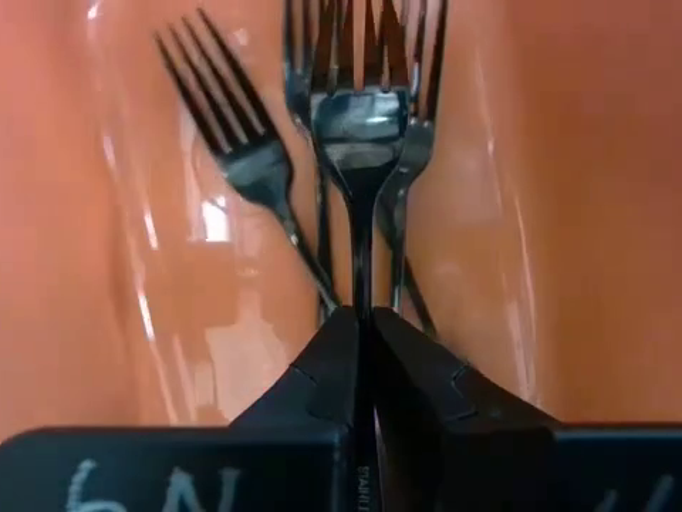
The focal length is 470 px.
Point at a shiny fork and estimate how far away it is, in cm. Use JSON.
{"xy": [250, 155], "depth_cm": 16.9}
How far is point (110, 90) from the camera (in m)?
0.17
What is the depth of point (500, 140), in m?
0.18
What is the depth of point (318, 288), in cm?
17.8
